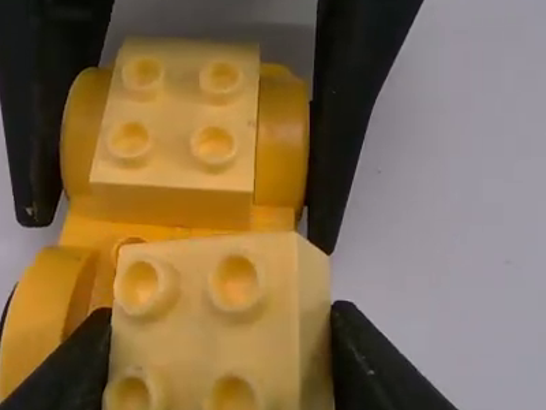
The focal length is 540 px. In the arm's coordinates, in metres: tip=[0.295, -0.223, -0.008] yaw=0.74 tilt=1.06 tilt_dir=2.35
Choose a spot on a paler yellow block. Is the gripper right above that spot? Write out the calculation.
Paler yellow block: pixel (220, 366)
Spot straight below the gripper: (224, 334)
Gap right in the picture ≈ 0.000 m
Gap up in the picture ≈ -0.008 m
Picture right, in the arm's axes = (cos(yaw), sin(yaw)) = (cos(0.74), sin(0.74)) = (0.738, 0.674)
Picture up, in the arm's axes = (-sin(yaw), cos(yaw)) = (-0.674, 0.738)
Move = gap right × picture right + gap up × picture up = 0.000 × (0.738, 0.674) + (-0.008) × (-0.674, 0.738) = (0.005, -0.006) m
Goal = tip + move = (0.295, -0.223) + (0.005, -0.006) = (0.300, -0.229) m
Distance to move = √(0.005² + (-0.006)²) = 0.008 m
Lined up (within 0.02 m)? 0.008 < 0.02, so yes
